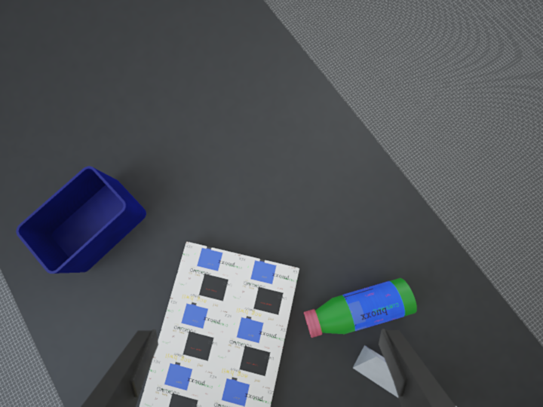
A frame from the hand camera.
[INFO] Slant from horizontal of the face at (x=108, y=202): 0°
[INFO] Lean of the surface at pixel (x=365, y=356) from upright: 0°
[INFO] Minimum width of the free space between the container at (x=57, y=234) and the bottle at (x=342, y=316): 9.8 inches
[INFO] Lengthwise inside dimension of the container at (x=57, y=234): 4.5 inches
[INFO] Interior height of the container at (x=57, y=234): 2.2 inches
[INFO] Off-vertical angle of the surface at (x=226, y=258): 90°
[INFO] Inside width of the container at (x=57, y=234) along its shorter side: 2.9 inches
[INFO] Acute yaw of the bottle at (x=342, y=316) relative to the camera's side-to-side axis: 16°
